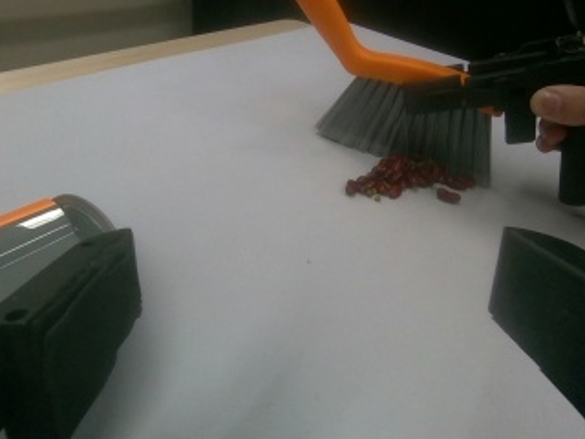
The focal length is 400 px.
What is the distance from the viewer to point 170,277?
8.18 inches

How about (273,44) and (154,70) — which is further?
(273,44)

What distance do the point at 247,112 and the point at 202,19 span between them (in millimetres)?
1373

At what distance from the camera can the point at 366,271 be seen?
23.0 centimetres

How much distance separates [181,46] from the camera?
1.725ft

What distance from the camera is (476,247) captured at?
0.259 metres

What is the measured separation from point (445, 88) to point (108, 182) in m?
0.236

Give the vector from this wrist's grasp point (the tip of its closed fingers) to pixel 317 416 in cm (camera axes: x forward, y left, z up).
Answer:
(5.0, -0.5, -7.4)

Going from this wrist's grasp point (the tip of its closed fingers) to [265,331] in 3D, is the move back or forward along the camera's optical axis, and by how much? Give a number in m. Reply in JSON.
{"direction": "forward", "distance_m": 0.077}

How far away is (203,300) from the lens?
0.199 metres

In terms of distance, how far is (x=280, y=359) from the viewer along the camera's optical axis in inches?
7.13

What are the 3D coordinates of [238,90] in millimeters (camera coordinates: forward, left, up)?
(398, 55, 130)

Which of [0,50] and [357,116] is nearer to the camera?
[357,116]

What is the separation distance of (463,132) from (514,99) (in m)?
0.073

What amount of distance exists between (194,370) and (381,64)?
0.241m

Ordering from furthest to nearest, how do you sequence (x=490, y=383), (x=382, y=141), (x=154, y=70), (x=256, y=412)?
(x=154, y=70) > (x=382, y=141) > (x=490, y=383) > (x=256, y=412)

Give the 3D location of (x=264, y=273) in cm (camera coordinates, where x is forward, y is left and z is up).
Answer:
(21.9, 1.6, -3.0)

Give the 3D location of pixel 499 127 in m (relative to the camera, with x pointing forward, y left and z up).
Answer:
(0.410, -0.210, 0.094)

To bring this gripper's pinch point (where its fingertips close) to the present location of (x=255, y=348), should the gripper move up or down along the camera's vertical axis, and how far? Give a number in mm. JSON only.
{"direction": "down", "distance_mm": 52}

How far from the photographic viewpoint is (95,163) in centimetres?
27.5

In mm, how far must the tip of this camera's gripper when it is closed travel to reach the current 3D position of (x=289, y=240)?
128

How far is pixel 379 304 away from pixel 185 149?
0.609 feet

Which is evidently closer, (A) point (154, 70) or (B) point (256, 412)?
(B) point (256, 412)

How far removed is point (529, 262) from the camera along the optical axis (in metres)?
0.079

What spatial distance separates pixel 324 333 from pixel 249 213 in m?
0.096

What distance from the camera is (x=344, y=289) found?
218 mm

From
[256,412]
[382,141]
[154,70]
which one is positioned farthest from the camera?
[154,70]
